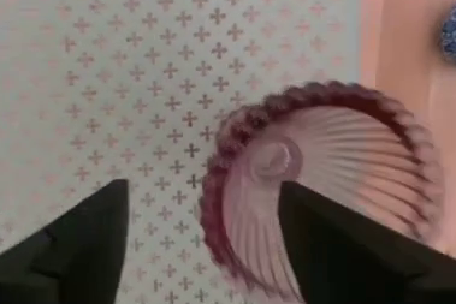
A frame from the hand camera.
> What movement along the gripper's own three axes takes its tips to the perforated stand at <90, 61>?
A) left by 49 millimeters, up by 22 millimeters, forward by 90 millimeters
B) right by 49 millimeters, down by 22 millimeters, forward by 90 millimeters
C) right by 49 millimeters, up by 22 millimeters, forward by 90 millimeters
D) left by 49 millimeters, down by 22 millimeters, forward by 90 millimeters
A
